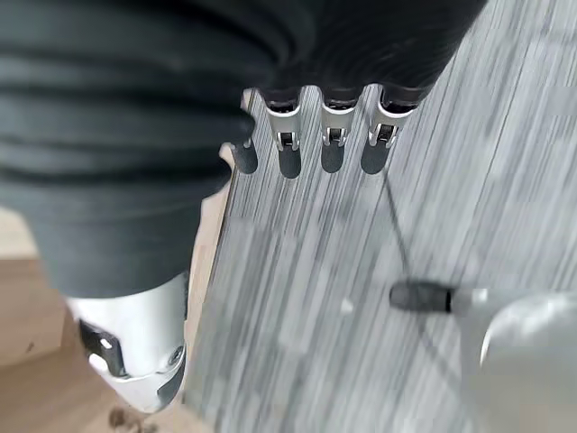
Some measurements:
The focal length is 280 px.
For this photo, is the point at (119, 354) or the point at (471, 238) closer to the camera?

the point at (119, 354)

Depth to the point at (318, 275), please.

0.632 m

The point at (358, 207) and the point at (210, 331): which one is nearer to the camera?

the point at (358, 207)

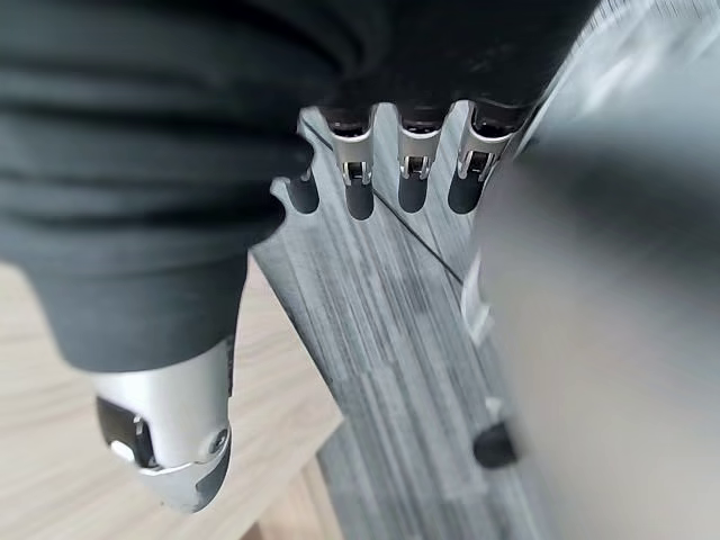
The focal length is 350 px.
For this photo, is the point at (461, 434) or the point at (183, 134) closer to the camera?

the point at (183, 134)

Depth to the point at (507, 460), please.

0.593 m

The point at (170, 380) and the point at (483, 447): which one is nearer to the camera?

the point at (170, 380)

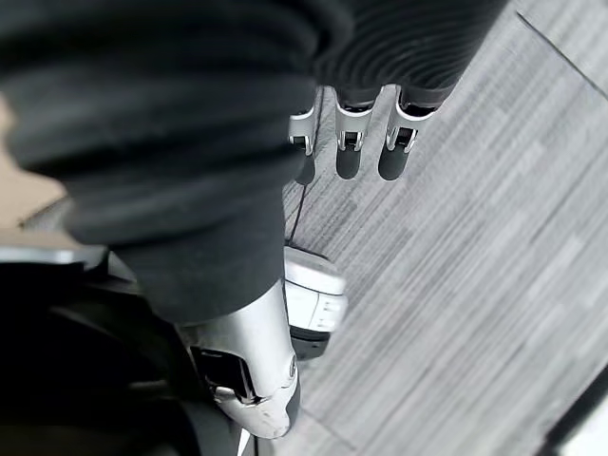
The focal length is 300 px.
For this photo, is the point at (192, 344) or the point at (504, 15) closer to the camera?

the point at (192, 344)

Depth to the point at (596, 224), please.

0.647 m

The point at (170, 351) and the point at (198, 352): which one is nearer to the camera?

the point at (198, 352)

